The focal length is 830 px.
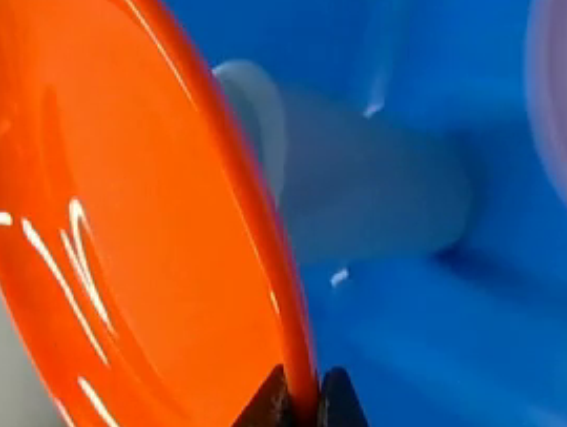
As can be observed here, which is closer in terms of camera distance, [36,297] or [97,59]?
[97,59]

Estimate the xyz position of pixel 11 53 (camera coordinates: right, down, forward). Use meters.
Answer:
(-0.065, -0.038, 0.207)

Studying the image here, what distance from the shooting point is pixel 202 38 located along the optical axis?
0.414m

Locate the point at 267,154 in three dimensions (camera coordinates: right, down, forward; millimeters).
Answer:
(-6, -22, 319)

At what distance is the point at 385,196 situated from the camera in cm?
35.6

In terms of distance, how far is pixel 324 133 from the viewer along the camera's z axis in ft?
1.105

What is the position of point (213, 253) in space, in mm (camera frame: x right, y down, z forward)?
(-14, 8, 170)

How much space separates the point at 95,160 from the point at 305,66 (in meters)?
0.257

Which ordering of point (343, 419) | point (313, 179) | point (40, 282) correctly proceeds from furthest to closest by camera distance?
point (313, 179), point (40, 282), point (343, 419)

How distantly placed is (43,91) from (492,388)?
258mm

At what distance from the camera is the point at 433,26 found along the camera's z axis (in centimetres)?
42.9

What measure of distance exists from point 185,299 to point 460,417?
241mm

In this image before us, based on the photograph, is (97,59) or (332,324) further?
(332,324)

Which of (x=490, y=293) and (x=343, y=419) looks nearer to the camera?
(x=343, y=419)

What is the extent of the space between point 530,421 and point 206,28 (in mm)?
241

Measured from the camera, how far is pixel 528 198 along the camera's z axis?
0.371 m

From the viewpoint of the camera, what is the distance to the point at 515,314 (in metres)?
0.372

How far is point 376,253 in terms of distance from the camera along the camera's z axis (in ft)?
1.221

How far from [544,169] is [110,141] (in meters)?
0.233

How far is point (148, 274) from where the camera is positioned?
19.6 cm

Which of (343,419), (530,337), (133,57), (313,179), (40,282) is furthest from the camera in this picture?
(530,337)

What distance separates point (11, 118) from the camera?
0.219 metres

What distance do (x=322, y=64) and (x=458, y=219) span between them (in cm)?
11.7
